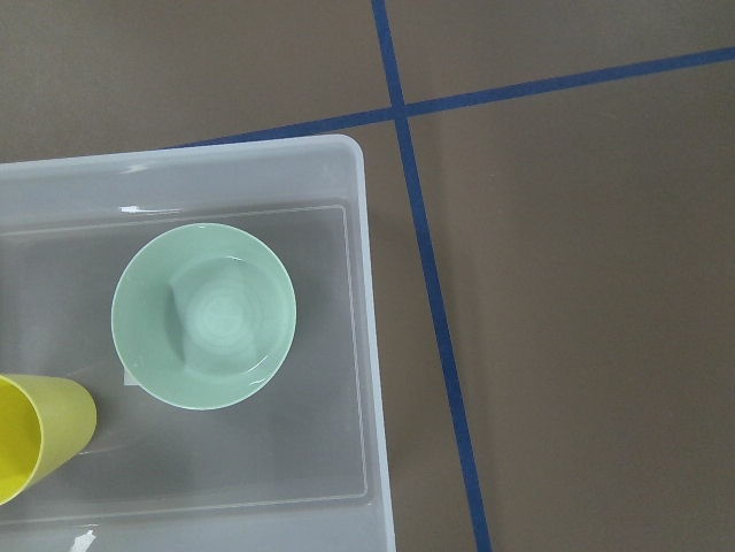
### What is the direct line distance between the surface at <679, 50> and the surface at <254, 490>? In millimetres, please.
450

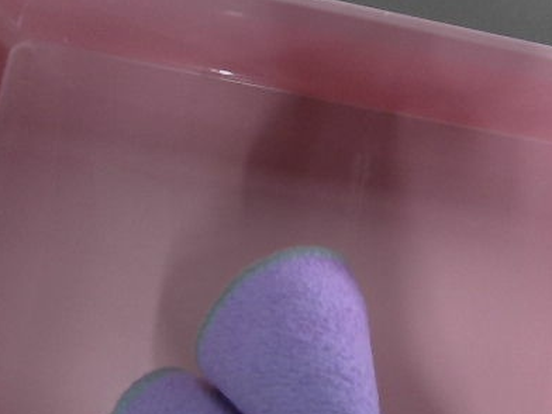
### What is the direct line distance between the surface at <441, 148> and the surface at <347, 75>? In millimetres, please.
68

